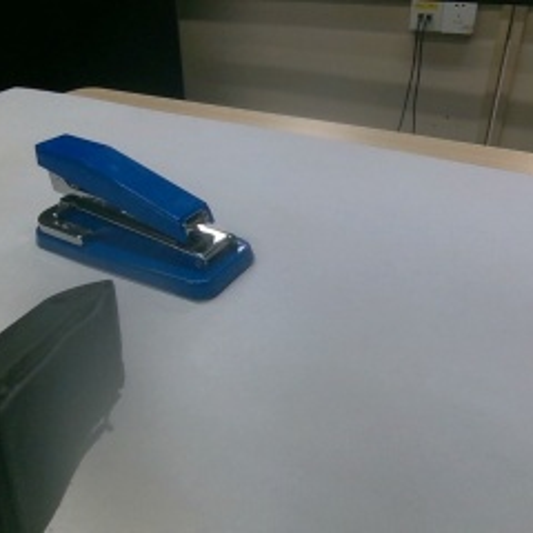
* **the stapler near column 127, row 225 depth:** 26.3 cm
* **the stapler near column 127, row 225 width estimate:** 5.7 cm
